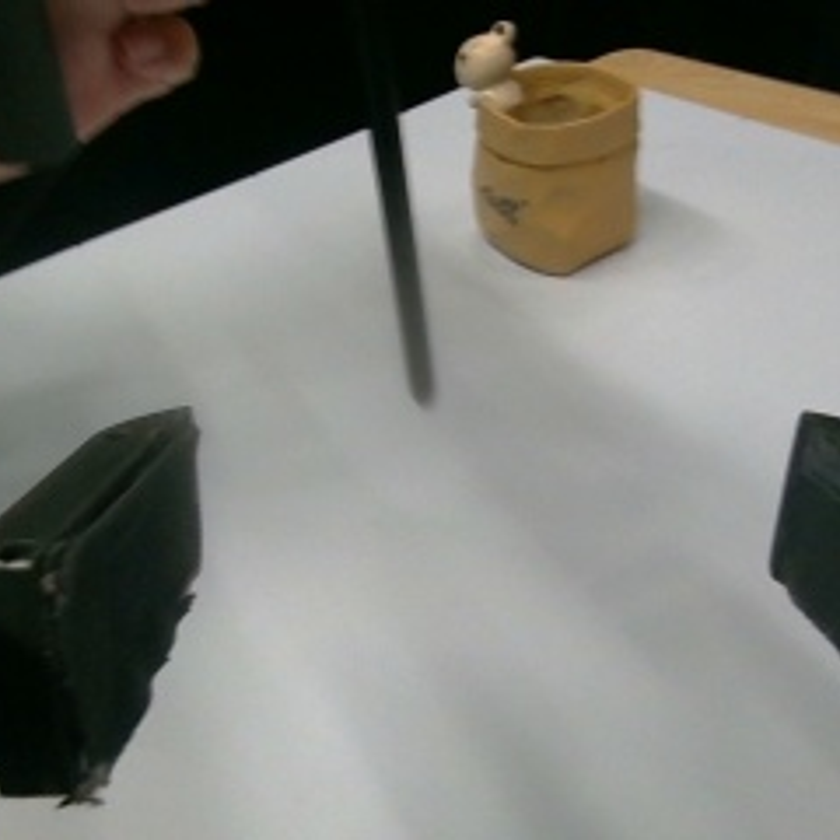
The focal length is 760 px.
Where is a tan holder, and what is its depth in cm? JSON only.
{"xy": [558, 169], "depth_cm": 33.2}
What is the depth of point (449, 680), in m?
0.228
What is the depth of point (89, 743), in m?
0.070
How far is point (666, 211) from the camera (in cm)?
39.6
